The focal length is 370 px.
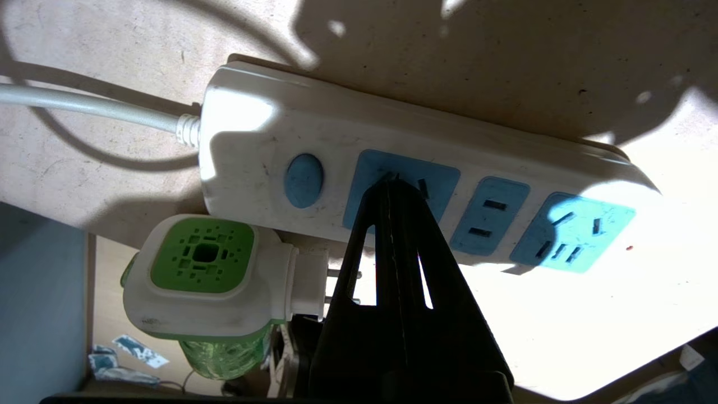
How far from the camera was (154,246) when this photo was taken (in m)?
0.133

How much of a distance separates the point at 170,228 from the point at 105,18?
0.075 m

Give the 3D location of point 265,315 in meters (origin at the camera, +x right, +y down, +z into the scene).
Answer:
(-0.035, 0.040, 0.135)

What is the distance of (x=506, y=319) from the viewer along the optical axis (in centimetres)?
20.6

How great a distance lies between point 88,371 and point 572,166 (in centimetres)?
220.0

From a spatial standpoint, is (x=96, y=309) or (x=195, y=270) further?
(x=96, y=309)

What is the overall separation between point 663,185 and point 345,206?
0.445ft

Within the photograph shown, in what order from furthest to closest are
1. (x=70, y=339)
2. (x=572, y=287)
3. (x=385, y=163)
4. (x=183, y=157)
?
(x=70, y=339)
(x=572, y=287)
(x=183, y=157)
(x=385, y=163)

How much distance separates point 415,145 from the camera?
0.118m

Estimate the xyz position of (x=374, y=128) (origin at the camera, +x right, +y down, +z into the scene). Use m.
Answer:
(0.005, -0.025, 0.116)

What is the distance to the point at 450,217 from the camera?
0.133 meters

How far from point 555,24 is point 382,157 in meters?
0.071

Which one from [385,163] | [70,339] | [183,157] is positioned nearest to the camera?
[385,163]

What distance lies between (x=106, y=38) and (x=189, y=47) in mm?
29

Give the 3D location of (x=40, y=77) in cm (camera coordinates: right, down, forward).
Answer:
(-11.8, -4.9, 13.5)

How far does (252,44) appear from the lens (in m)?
0.126

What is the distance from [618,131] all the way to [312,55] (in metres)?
0.119

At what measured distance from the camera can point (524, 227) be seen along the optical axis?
134 mm

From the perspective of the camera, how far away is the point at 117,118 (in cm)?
13.4

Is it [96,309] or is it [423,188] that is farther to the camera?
[96,309]

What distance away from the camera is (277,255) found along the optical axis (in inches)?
5.62

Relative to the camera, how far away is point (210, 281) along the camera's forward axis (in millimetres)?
128

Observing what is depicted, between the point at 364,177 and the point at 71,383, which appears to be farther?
the point at 71,383
